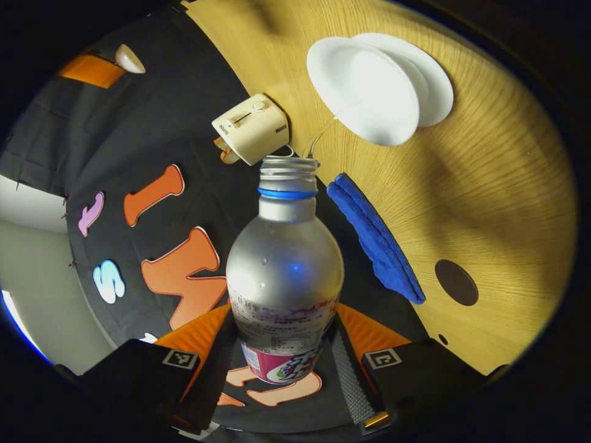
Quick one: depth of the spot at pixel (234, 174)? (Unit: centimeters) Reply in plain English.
The spot at pixel (234, 174) is at a depth of 60.3 cm.
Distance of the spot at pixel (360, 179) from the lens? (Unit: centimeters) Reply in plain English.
The image puts the spot at pixel (360, 179) at a depth of 31.8 cm.
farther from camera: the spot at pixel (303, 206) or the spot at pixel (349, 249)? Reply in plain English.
Of the spot at pixel (303, 206) and the spot at pixel (349, 249), the one with the larger depth is the spot at pixel (349, 249).
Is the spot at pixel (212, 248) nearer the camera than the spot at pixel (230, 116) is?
No
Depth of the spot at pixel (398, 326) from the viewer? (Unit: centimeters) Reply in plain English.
The distance between the camera and the spot at pixel (398, 326) comes out to 41.4 cm.
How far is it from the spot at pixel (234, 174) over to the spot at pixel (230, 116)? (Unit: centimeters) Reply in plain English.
From the spot at pixel (234, 174) to the spot at pixel (230, 116) it is 25.9 cm.
